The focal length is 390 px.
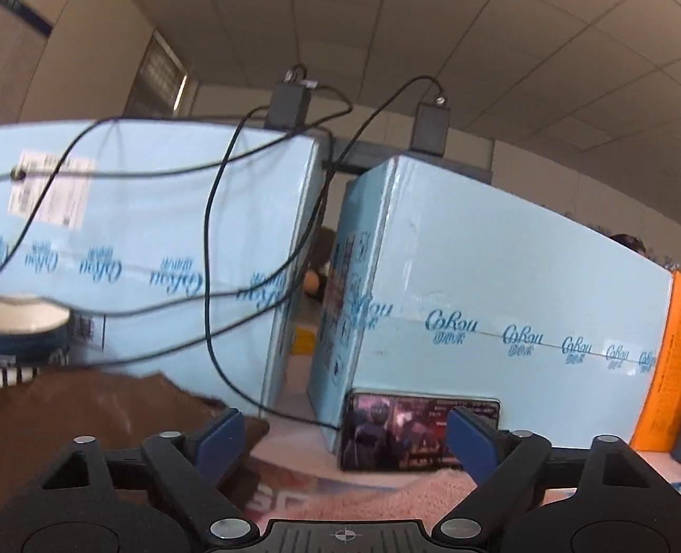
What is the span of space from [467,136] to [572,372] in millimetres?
4094

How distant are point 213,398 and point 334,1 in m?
2.752

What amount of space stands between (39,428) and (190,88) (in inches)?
178.06

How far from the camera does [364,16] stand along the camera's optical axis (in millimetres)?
2311

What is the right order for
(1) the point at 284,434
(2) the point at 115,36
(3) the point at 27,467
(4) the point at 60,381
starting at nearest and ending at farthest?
1. (3) the point at 27,467
2. (4) the point at 60,381
3. (1) the point at 284,434
4. (2) the point at 115,36

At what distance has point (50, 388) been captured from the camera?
8.73 inches

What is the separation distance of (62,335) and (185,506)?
12.11 inches

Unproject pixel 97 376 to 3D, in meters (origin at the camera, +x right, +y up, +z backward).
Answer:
(-0.176, -0.067, -0.237)

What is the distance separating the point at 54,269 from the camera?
324 mm

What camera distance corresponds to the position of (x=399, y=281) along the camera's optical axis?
0.327m

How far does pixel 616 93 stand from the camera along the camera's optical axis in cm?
216.6

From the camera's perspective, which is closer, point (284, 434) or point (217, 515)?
point (217, 515)

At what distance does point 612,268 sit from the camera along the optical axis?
1.265ft

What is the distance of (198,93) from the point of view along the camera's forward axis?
391.3cm

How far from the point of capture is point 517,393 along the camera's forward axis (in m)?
0.360

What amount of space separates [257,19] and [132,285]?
3.007 m

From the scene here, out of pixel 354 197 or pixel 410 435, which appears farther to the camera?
pixel 354 197

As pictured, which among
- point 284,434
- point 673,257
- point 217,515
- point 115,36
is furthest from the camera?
point 673,257

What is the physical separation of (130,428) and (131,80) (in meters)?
3.443

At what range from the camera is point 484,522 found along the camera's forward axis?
2.26 inches

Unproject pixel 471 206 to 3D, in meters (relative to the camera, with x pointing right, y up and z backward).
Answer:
(0.118, 0.065, -0.338)

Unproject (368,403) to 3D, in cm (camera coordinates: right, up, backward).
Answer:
(2.4, -10.7, -31.7)
